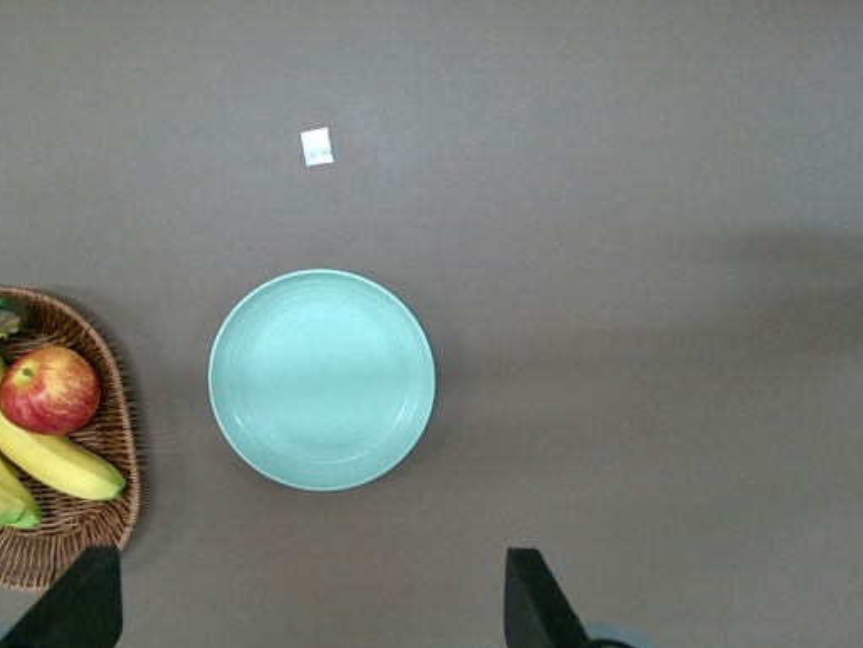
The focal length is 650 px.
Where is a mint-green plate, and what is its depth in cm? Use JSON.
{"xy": [323, 380], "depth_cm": 58.9}
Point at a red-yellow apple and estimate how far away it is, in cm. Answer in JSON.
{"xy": [51, 388], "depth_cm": 52.4}
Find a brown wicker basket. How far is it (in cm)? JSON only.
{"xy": [12, 559], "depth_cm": 60.2}
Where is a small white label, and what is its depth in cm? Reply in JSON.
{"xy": [314, 140], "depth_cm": 56.5}
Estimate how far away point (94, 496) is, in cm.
56.6
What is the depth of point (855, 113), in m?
0.554
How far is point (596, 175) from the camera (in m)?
0.565
